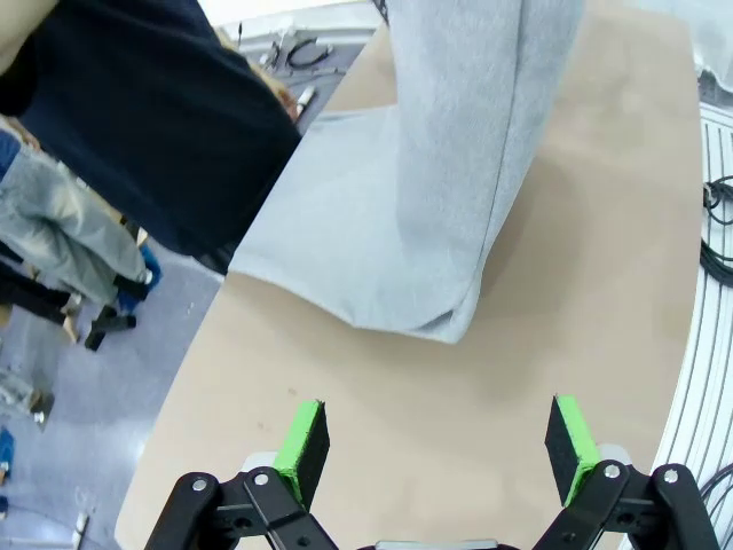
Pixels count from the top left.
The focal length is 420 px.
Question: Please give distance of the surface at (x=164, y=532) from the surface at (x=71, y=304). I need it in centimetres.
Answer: 273 centimetres

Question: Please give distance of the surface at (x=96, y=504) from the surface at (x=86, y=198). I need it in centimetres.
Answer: 151 centimetres

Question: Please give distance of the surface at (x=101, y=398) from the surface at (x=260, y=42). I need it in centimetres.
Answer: 244 centimetres

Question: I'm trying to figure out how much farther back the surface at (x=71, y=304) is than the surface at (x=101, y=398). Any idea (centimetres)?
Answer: 34 centimetres

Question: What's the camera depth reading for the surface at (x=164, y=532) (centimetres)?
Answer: 7 centimetres

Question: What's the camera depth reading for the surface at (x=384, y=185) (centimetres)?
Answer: 54 centimetres

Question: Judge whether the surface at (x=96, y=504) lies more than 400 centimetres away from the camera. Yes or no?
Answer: no

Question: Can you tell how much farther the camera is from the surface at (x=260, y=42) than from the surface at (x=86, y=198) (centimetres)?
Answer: 86 centimetres

